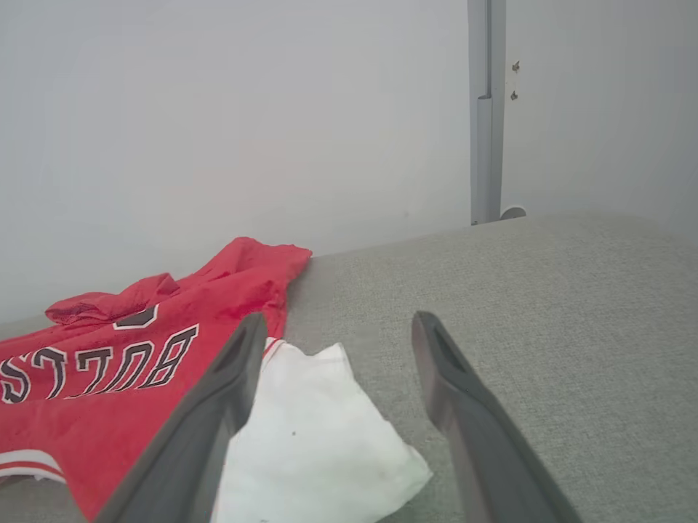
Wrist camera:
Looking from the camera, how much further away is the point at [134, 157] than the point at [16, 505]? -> Approx. 0.277 metres
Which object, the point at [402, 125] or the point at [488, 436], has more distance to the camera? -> The point at [402, 125]
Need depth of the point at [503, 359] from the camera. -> Approx. 0.244 metres
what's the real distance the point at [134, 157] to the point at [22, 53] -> Approx. 0.178 metres
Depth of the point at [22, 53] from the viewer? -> Approx. 0.413 metres
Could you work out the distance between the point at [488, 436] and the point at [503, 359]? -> Approx. 0.195 metres
